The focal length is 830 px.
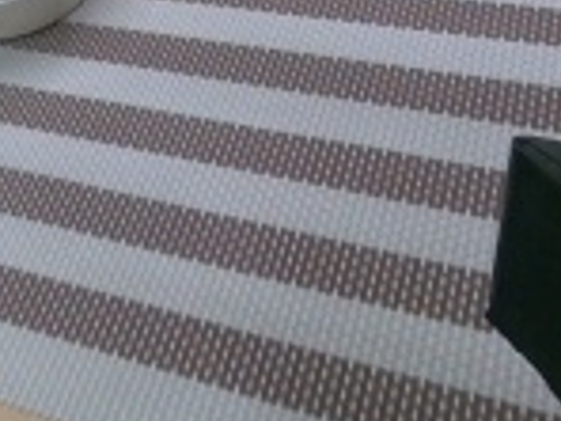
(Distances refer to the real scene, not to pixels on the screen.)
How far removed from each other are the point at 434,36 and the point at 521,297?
0.103 metres

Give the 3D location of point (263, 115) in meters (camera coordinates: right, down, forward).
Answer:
(-0.004, -0.021, 0.181)

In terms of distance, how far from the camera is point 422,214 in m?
0.165

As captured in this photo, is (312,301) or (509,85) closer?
(312,301)

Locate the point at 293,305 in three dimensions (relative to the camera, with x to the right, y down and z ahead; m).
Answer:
(0.002, 0.017, 0.157)

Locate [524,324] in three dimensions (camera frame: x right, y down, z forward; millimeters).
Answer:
(26, 12, 98)

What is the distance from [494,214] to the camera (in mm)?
164

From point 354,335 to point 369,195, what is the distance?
0.030m

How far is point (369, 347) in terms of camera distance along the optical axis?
5.99 inches

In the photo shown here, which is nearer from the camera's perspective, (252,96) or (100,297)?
(100,297)

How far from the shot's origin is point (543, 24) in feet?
0.616

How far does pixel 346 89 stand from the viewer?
7.22 inches

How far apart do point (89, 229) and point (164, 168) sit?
0.021 meters

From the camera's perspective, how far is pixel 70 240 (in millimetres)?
168

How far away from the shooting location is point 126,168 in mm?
177

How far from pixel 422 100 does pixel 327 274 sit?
0.046m

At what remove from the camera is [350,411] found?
0.147 meters

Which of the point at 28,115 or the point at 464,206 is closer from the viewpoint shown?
the point at 464,206

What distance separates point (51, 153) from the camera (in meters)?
0.181

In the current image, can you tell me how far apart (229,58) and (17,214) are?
6.1 centimetres

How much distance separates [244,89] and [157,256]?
4.5 centimetres
